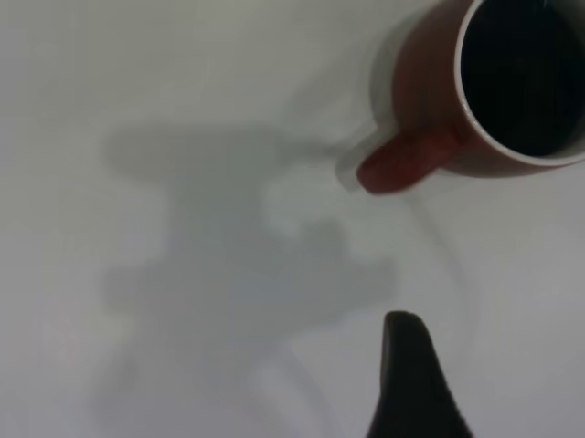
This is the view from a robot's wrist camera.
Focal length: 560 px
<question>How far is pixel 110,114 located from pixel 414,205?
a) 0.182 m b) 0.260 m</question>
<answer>a) 0.182 m</answer>
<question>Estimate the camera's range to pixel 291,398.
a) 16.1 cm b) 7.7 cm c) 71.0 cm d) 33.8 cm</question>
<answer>d) 33.8 cm</answer>
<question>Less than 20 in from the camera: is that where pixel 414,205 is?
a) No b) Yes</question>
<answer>b) Yes</answer>
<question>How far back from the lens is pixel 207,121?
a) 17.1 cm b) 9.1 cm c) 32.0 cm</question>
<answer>c) 32.0 cm</answer>
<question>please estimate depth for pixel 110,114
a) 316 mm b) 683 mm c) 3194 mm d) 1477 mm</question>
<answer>a) 316 mm</answer>
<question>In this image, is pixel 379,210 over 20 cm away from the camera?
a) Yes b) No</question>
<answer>a) Yes</answer>
